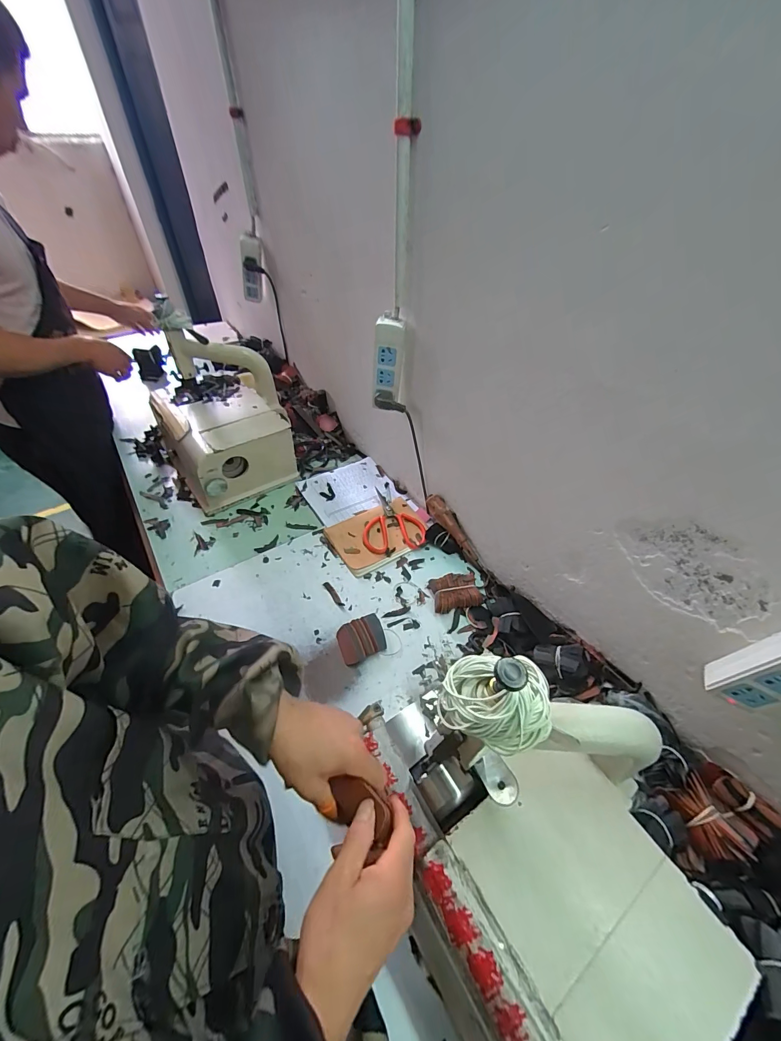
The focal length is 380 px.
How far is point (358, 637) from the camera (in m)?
0.65
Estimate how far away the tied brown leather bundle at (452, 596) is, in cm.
72.8
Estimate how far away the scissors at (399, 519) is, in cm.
86.4
